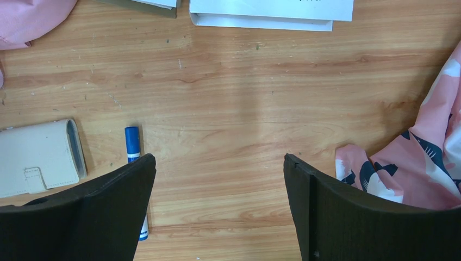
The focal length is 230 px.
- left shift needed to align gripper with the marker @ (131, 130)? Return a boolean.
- True
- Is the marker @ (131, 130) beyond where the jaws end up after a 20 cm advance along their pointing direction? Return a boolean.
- False
